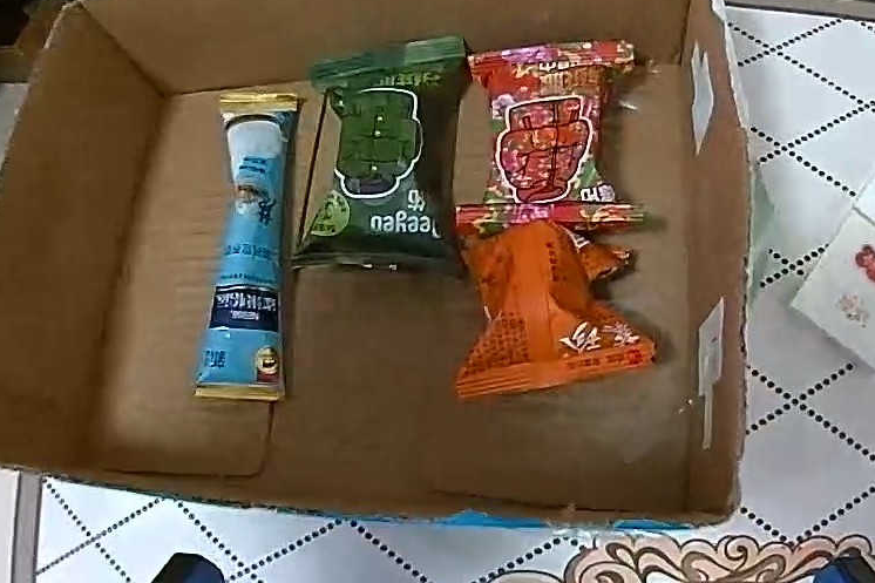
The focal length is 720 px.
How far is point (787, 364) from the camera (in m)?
0.33
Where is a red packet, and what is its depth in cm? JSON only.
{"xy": [551, 136], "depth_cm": 33.4}
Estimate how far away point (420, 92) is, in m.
0.34
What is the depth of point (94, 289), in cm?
36.2
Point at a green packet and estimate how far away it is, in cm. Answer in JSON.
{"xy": [387, 177], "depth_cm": 33.3}
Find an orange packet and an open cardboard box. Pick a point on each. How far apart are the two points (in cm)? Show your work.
Orange packet: pixel (551, 312), depth ≈ 28.7 cm
Open cardboard box: pixel (6, 312), depth ≈ 29.6 cm
Offset in the image plane ≈ 26.8 cm
Depth offset = 29.6 − 28.7 = 0.9 cm
Distance = √(offset in the image plane² + depth offset²) = √(26.8² + 0.9²) = 26.8 cm
